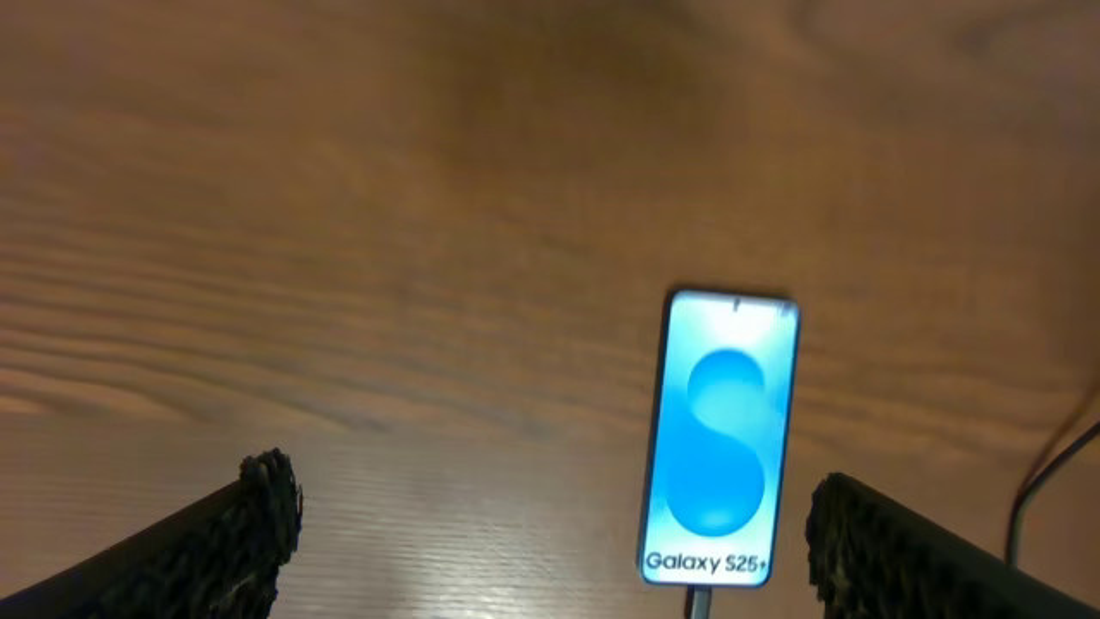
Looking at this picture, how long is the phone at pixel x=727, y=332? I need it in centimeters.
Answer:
15.8 centimeters
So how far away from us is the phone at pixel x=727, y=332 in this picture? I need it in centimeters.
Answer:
29.9 centimeters
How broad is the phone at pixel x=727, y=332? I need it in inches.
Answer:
2.9 inches
